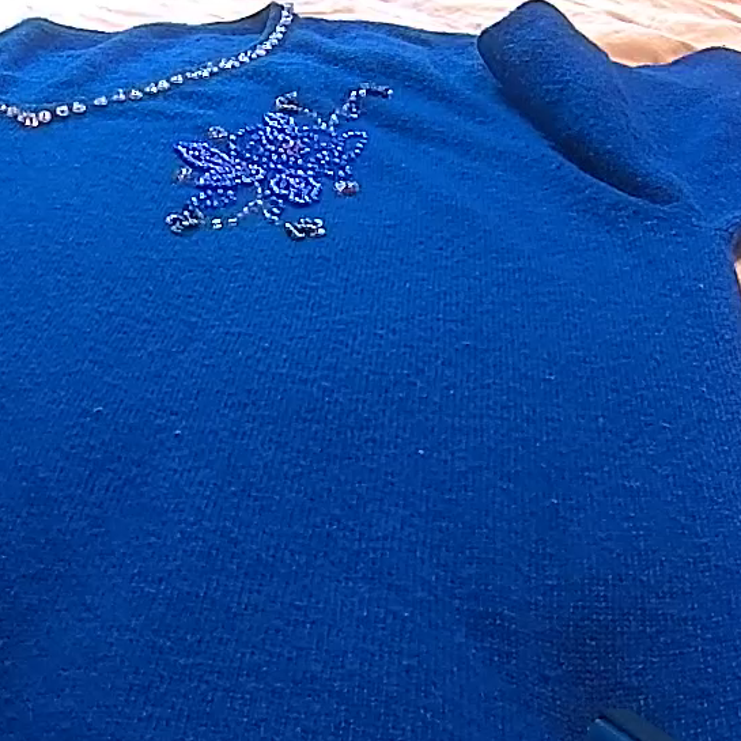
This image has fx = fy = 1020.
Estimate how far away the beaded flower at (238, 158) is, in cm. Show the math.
Real size ≈ 5.5 cm
Edges: (176, 155), (355, 164)
Size in the image = √((355 − 176)² + (164 − 155)²) = 179 px
Distance from the camera = focal length × real size ÷ size in the image = 1020 × 5.5 ÷ 179 = 31.3 cm
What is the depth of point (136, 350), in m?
0.215
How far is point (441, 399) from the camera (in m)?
0.200
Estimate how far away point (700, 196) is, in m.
0.271
